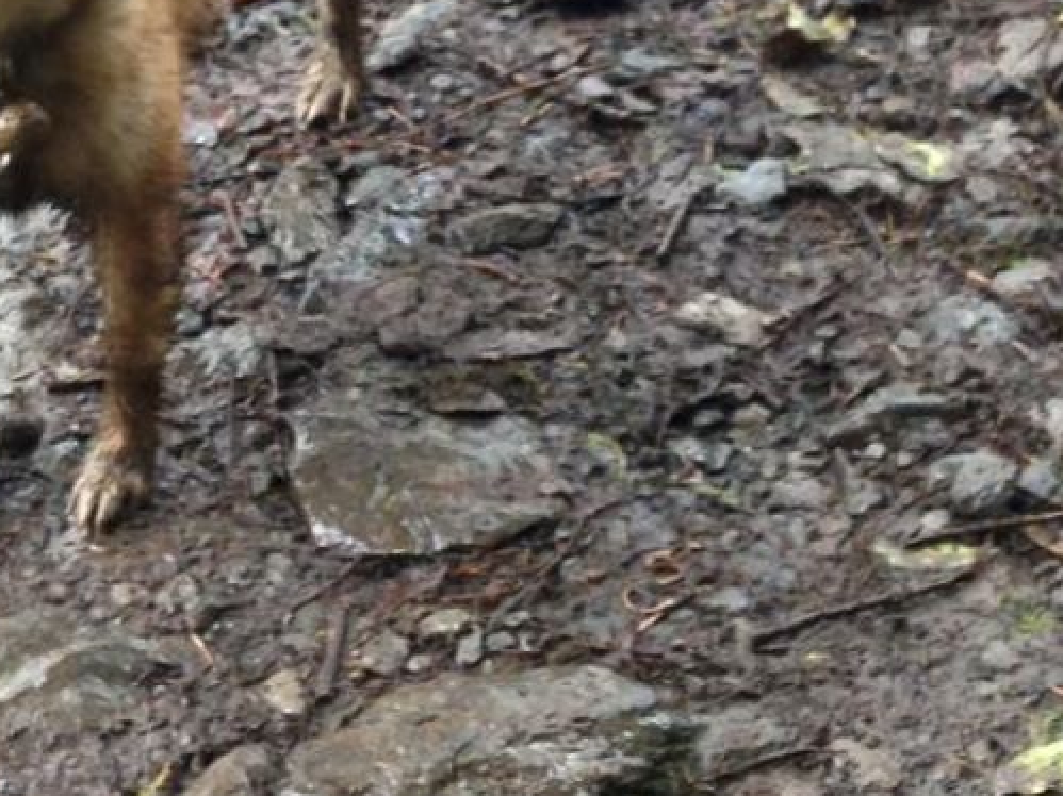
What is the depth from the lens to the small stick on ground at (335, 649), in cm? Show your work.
Edges: (343, 610), (320, 699)
Physical span across the line of sight ≈ 13.0 cm
Apparent span = √((343 − 320)² + (699 − 610)²) = 92 px
Focal length ≈ 2600 px
Depth = focal length × physical span / apparent span = 2600 × 13.0 / 92 = 367.4 cm
